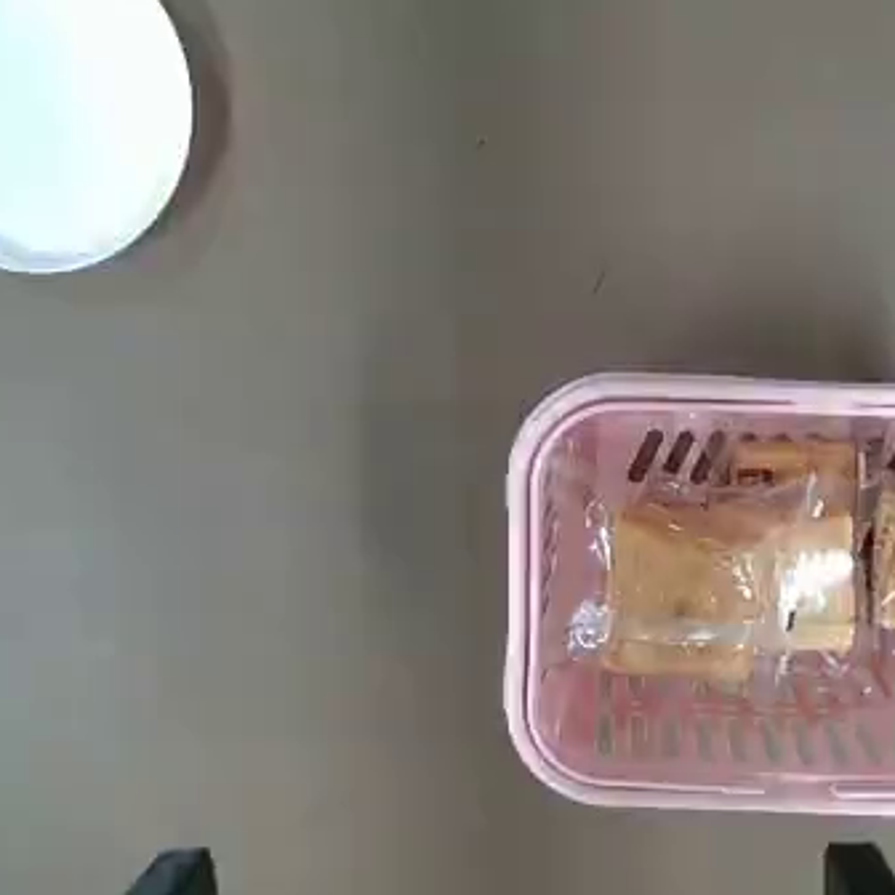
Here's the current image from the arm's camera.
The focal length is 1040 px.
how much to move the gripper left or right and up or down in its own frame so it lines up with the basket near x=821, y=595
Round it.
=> Shift 12cm right and 4cm down.
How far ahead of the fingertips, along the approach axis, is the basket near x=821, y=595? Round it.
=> 34cm.
